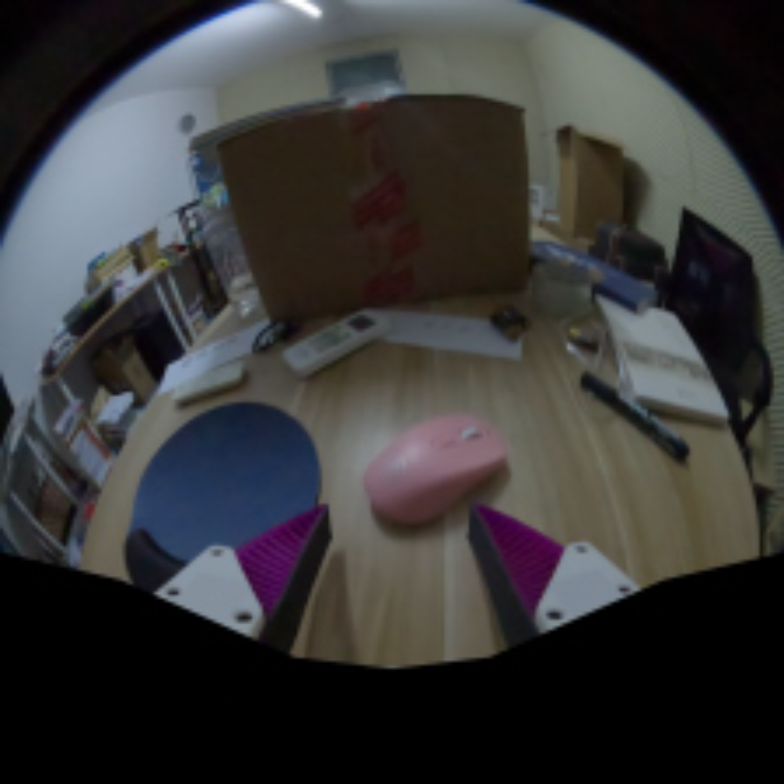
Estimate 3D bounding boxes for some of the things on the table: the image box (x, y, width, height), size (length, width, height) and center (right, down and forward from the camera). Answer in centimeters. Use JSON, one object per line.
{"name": "pink computer mouse", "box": [364, 413, 144, 112], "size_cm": [10.5, 5.8, 3.3], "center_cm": [3.2, 5.5, 21.6]}

